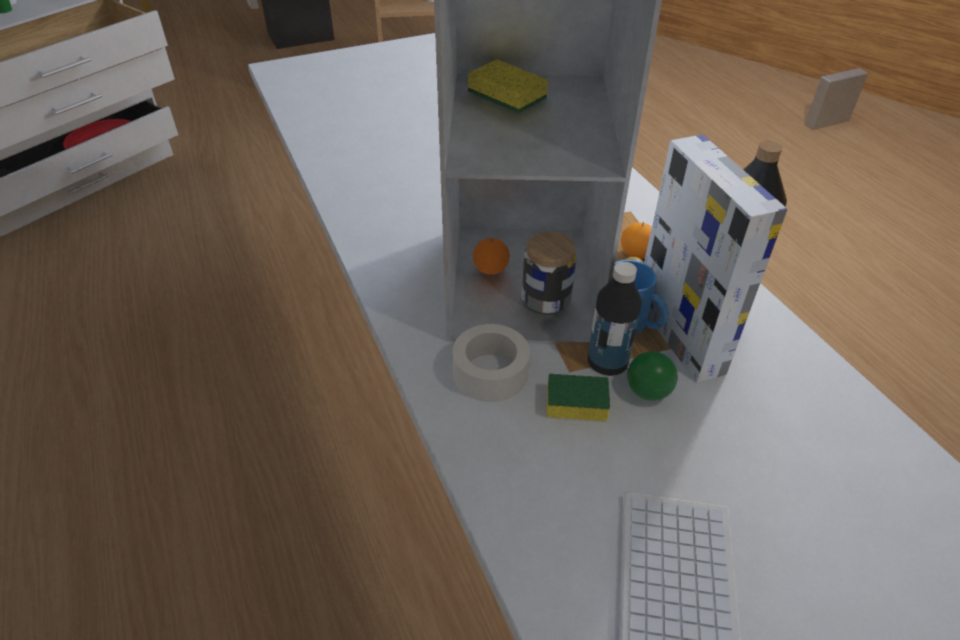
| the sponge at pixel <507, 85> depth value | 102 cm |
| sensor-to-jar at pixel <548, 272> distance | 109 cm |
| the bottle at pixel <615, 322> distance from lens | 99 cm |
